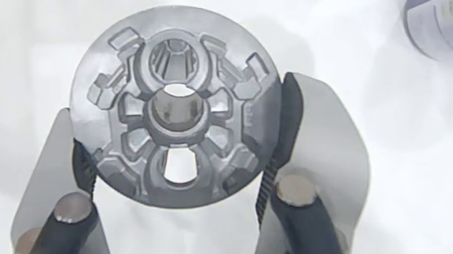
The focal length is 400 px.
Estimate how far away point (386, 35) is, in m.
0.19
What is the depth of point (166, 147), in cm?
10.7
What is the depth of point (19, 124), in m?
0.25
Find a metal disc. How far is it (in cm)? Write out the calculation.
Location: (175, 96)
Edge pixels: (71, 100), (278, 113)
Size in pixels = √((278 - 71)² + (113 - 100)²) = 207 px
Physical size ≈ 5.7 cm
Distance = focal length · physical size / size in pixels = 400 · 5.7 / 207 = 11.0 cm
